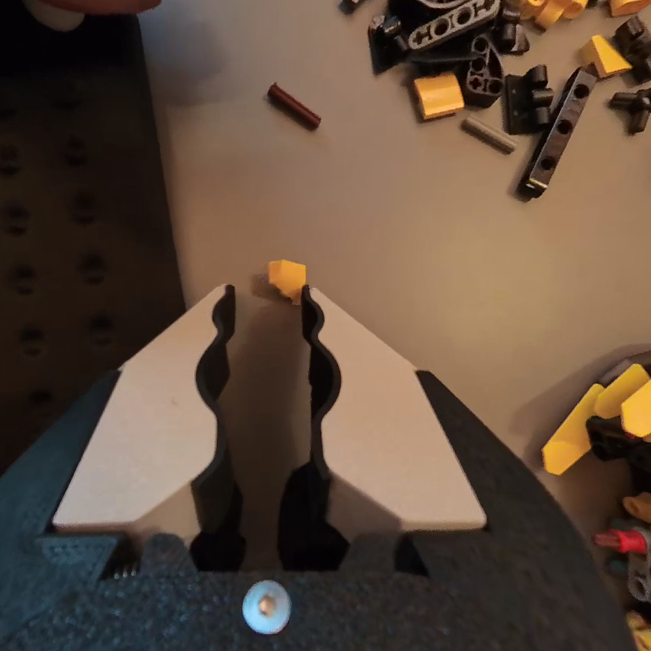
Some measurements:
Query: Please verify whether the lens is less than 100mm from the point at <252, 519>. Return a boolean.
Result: False
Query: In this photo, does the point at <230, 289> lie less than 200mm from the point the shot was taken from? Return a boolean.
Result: True
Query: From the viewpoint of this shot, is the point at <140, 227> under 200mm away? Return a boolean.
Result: True
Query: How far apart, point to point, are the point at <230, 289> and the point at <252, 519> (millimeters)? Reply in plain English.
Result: About 90mm, straight-line.
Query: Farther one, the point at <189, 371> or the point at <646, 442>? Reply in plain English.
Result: That's the point at <646, 442>.
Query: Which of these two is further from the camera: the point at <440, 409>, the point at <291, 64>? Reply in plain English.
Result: The point at <291, 64> is deeper.
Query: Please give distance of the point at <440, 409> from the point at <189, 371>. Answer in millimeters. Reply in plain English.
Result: About 56mm.
